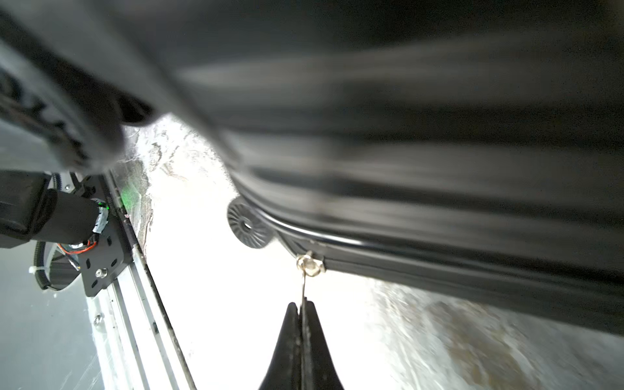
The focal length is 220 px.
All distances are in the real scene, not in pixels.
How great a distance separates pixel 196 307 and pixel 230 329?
5.0cm

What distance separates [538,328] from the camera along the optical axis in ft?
0.492

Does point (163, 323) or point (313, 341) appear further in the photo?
point (163, 323)

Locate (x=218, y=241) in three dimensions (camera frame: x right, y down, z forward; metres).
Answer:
(-0.101, 0.053, 0.256)

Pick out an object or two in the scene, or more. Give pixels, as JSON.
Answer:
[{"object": "wheel", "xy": [247, 225]}, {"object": "zippers", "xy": [311, 265]}]

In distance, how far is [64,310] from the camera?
11.61 inches

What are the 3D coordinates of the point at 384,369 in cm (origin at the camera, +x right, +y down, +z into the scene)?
(6.2, 12.7, 16.9)

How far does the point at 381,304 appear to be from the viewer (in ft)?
0.602

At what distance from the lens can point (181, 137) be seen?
1.118ft

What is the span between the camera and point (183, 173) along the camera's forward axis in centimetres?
31.3

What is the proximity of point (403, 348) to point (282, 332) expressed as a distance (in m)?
0.142

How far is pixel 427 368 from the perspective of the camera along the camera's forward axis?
0.161 meters

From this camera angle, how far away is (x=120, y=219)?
31.8 centimetres

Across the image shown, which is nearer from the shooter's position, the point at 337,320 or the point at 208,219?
the point at 337,320

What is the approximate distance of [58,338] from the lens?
0.282 m

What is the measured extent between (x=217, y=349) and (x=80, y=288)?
9.25 inches

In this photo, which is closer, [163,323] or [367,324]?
[367,324]

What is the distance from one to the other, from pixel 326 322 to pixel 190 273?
6.50 inches
